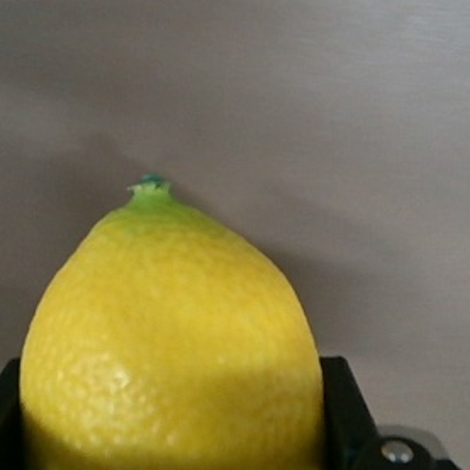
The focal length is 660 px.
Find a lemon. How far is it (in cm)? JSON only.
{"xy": [172, 401], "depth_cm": 11.3}
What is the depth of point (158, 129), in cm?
17.7
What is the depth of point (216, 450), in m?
0.11
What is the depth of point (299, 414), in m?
0.12
